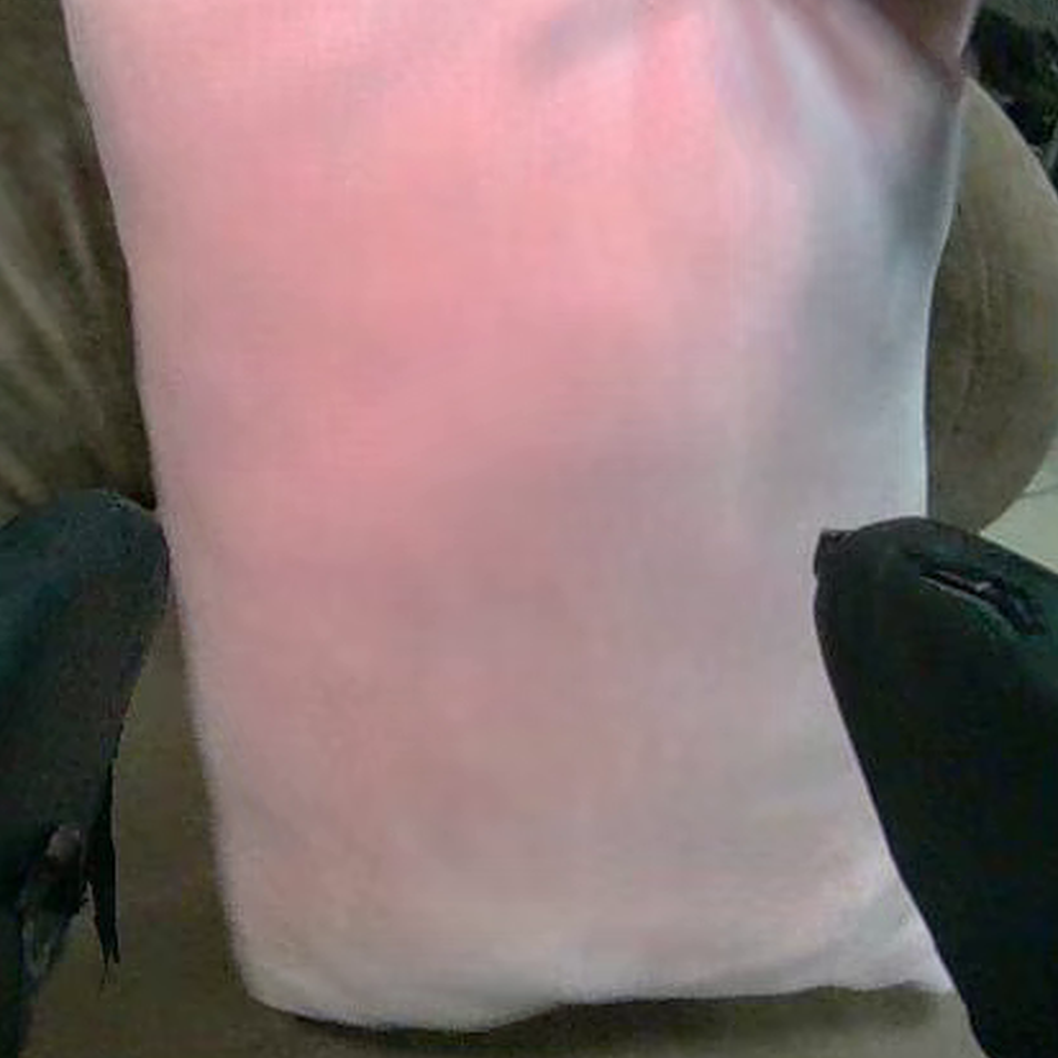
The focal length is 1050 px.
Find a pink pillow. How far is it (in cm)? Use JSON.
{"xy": [531, 188], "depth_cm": 27.7}
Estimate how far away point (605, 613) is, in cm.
31.0
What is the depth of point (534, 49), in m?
0.273
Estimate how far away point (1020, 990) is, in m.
0.071
